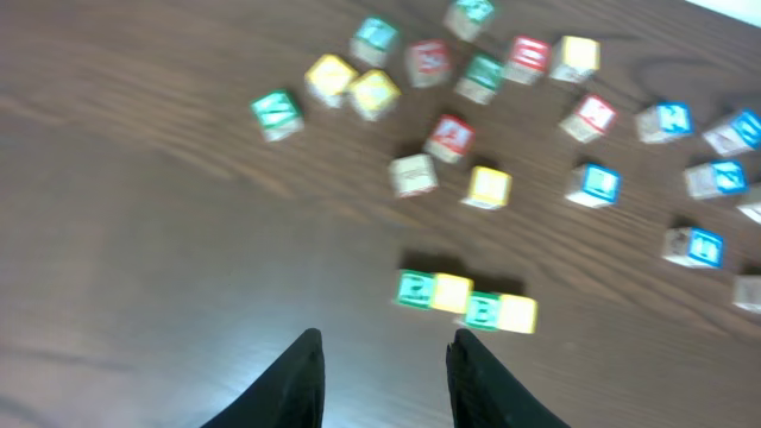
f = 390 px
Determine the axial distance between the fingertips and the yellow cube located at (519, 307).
0.195 meters
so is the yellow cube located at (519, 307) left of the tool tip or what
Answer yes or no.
no
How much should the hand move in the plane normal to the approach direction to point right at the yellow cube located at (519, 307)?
right by 0.118 meters, down by 0.148 meters
